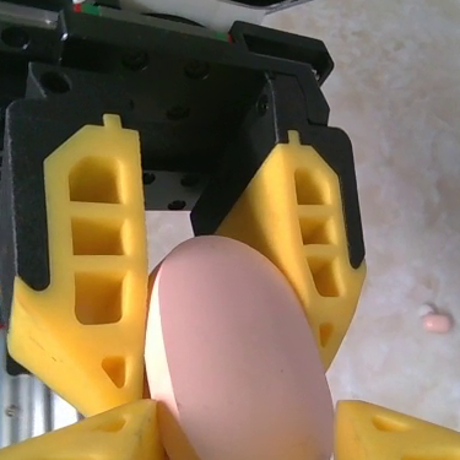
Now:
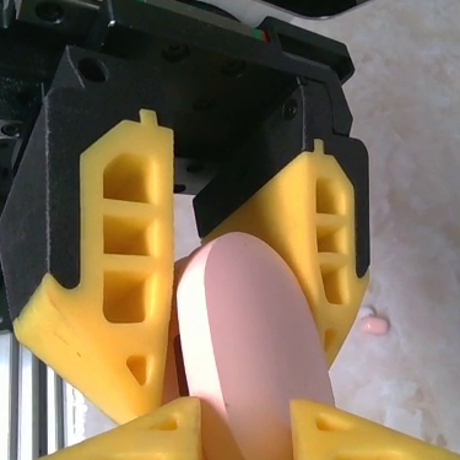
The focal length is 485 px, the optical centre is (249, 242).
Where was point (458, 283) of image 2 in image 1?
out of view
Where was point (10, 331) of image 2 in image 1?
hidden
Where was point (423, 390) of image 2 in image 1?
out of view
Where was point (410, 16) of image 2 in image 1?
out of view
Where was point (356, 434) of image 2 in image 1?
on the gripper
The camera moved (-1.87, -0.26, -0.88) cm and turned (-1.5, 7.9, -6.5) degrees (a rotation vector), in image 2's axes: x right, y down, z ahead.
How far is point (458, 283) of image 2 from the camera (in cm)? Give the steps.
Same point in image 1: out of view, so can't triangulate
Estimated depth ≈ 42.2 cm
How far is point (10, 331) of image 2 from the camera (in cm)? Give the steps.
Same point in image 1: hidden, so can't triangulate
Estimated depth ≈ 40.7 cm
